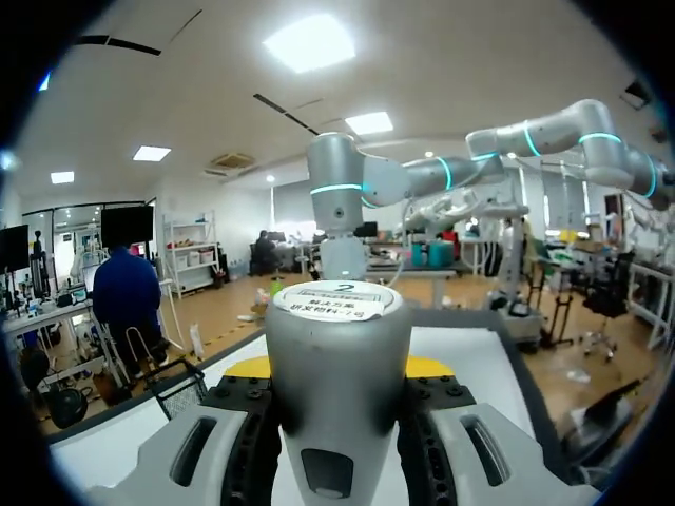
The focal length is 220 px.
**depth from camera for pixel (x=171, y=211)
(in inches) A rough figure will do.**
143in, roughly.

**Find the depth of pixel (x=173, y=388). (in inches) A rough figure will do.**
Depth: 11in.

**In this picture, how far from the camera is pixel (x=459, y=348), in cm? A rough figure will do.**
Looks like 42cm.

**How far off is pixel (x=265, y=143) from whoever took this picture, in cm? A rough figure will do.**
I'd say 323cm.

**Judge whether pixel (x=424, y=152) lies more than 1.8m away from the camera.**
Yes

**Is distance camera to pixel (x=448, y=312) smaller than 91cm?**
Yes

